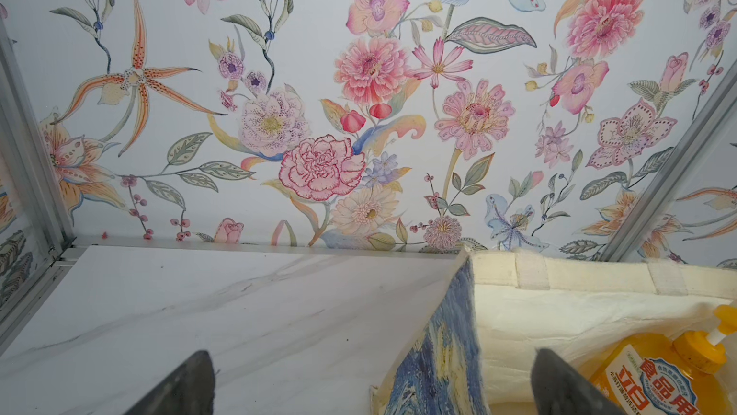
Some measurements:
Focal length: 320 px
1. What left-right shift would put the TCP in line with the big orange dish soap bottle? A rough figure will do.
12 inches right
2. Would the hand remain short of the big orange dish soap bottle following a 20 inches forward move along its axis? Return a boolean.
false
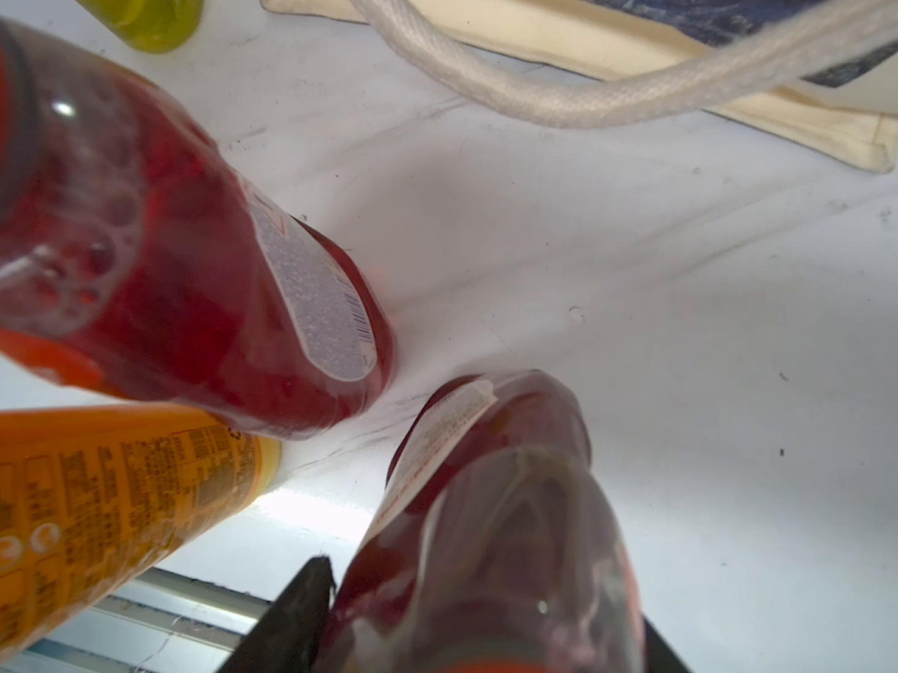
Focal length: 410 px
3. What left-right shift would put the TCP in line with the dark red bottle at 76,227? A rough figure will do.
2 inches left
4. Would the hand remain short of the yellow-green bottle at 153,26 following a 3.6 inches forward move along its axis? Return a boolean.
true
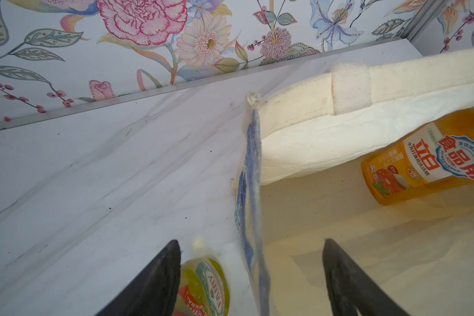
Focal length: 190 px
5. What left-right shift would put the TCP in line with the big orange dish soap bottle? A rough figure will do.
10 inches right
6. Would the hand remain short of the big orange dish soap bottle following a 3.9 inches forward move along its axis? Return a boolean.
true
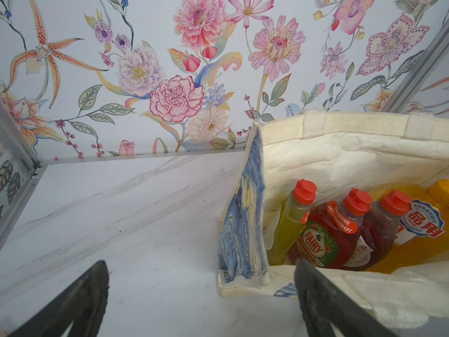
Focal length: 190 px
7. What left-right shift would put the TCP in line with the slim yellow-green bottle at 295,205? A rough figure will do.
5 inches right
8. Would the hand remain short of the slim yellow-green bottle at 295,205 following a 8 inches forward move along its axis? Return a boolean.
false
